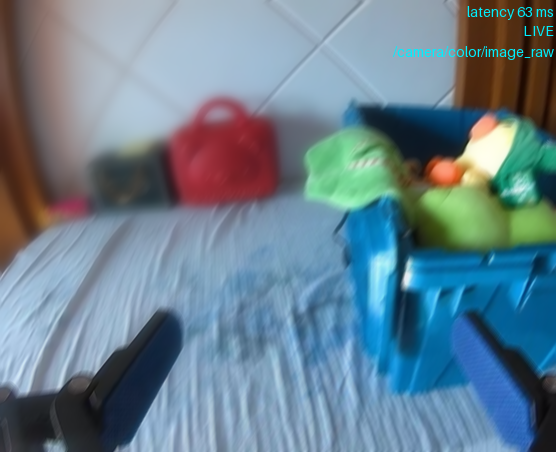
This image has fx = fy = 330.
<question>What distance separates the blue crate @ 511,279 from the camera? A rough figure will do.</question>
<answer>Estimated at 236 millimetres.</answer>
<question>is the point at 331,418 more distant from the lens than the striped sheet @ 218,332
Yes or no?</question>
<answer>no</answer>
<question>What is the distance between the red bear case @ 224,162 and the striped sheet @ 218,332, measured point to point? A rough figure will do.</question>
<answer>The distance is about 472 millimetres.</answer>
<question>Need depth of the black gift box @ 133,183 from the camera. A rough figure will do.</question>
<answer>Around 941 millimetres.</answer>
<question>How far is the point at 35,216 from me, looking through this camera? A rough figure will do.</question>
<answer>Depth: 997 millimetres.</answer>
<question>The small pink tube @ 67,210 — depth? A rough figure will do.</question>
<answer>I'd say 960 millimetres.</answer>
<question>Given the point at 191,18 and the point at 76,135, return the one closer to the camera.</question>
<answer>Looks like the point at 191,18.</answer>
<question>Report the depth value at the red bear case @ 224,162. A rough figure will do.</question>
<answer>Roughly 872 millimetres from the viewpoint.</answer>
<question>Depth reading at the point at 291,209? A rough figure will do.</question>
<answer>926 millimetres from the camera.</answer>
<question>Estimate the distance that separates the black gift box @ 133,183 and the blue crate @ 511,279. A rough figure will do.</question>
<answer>It comes to 978 millimetres.</answer>
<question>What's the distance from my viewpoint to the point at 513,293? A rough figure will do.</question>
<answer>I'd say 260 millimetres.</answer>
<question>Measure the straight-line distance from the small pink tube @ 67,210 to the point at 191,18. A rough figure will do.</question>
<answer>It's about 738 millimetres.</answer>
